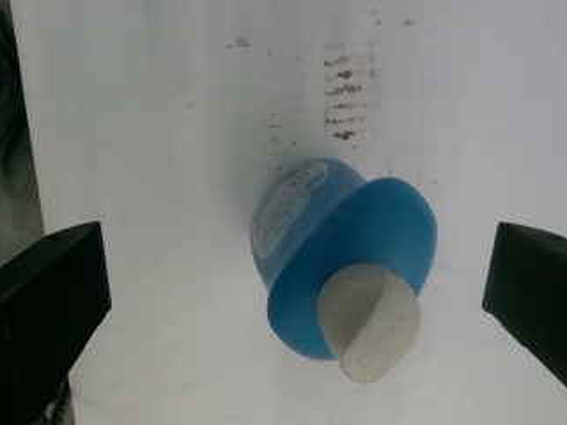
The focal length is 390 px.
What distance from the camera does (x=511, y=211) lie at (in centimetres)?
33.2

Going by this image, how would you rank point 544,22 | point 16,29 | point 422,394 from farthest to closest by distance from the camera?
1. point 422,394
2. point 544,22
3. point 16,29

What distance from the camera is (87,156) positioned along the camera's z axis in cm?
28.2

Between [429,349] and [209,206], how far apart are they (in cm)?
23.1

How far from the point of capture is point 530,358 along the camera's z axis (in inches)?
14.23

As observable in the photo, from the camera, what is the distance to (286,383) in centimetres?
33.8

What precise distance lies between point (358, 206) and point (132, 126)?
20.4cm

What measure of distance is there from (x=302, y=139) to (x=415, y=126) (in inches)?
3.55

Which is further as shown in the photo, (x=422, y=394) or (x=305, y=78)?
(x=422, y=394)

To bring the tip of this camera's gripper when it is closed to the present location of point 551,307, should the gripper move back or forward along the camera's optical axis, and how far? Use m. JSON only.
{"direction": "back", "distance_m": 0.032}

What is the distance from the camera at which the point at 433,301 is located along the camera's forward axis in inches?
13.38

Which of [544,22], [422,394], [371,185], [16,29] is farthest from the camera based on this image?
[422,394]

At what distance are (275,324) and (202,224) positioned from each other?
0.163 meters

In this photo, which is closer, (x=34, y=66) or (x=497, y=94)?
(x=34, y=66)

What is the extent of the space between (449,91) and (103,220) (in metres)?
0.287

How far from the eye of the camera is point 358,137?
305mm

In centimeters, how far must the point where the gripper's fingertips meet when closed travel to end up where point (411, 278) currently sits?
6.3

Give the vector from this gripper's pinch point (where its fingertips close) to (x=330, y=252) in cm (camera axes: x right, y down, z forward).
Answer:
(1.5, 0.8, 3.1)

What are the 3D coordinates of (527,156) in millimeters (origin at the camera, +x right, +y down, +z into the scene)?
(197, -45, 324)

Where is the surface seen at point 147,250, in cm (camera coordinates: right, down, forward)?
(-10.8, 3.0, 30.1)

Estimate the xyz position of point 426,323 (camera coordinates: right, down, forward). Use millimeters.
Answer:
(124, 97, 343)

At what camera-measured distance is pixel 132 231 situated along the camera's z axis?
296mm

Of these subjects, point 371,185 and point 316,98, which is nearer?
point 371,185

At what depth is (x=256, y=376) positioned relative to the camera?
333mm

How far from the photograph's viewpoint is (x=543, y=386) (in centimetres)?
36.9

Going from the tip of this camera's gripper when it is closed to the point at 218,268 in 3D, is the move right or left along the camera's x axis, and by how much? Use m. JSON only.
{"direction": "left", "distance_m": 0.055}

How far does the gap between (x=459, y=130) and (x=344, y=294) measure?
0.796 ft
